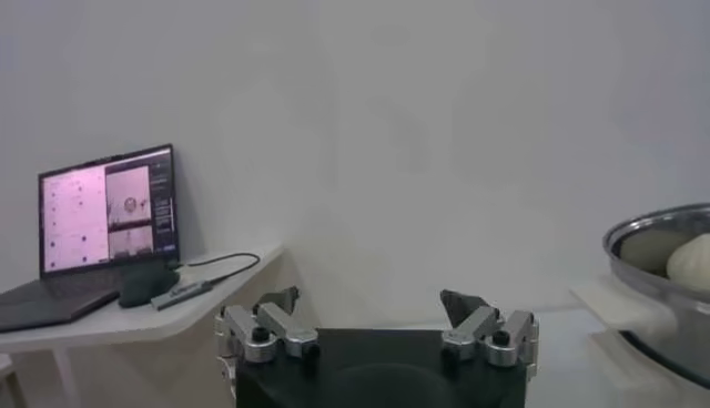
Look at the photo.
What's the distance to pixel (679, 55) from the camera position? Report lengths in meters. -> Estimated at 0.596 meters.
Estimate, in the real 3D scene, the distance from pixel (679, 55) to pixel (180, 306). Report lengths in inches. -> It comes to 34.2 inches.
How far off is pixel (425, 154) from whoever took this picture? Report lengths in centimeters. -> It's about 71.1 centimeters away.
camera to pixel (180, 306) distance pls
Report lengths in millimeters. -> Close to 503 millimeters.
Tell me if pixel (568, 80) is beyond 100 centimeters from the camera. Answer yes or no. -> no
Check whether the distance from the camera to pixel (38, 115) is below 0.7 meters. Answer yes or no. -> no
